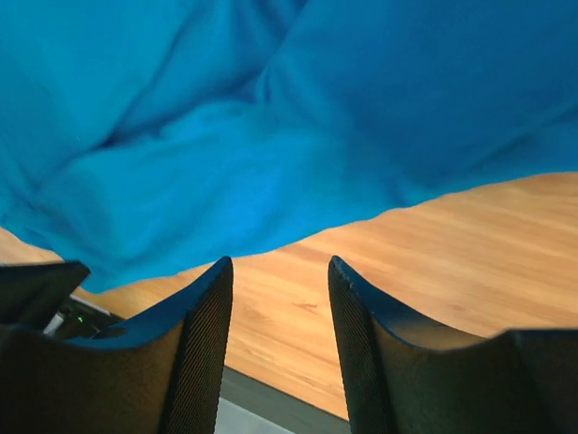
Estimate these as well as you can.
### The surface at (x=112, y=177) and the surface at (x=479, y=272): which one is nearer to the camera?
the surface at (x=479, y=272)

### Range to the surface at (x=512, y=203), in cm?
15.6 centimetres

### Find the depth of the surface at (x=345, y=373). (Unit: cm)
11.5 centimetres

